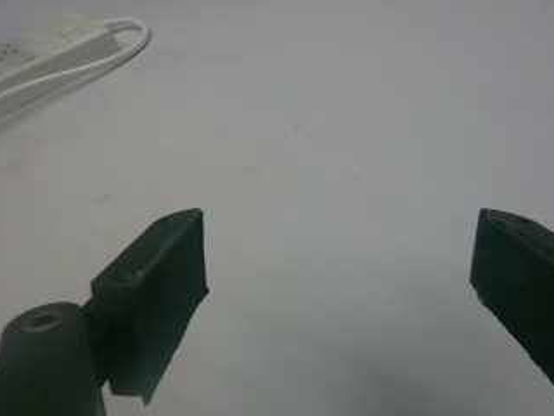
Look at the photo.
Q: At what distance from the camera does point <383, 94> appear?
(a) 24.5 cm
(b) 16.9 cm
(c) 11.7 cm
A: a
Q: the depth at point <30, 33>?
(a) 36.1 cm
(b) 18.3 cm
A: a
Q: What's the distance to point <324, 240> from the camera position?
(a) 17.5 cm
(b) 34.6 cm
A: a
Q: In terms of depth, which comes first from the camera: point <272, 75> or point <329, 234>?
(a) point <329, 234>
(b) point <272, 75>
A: a
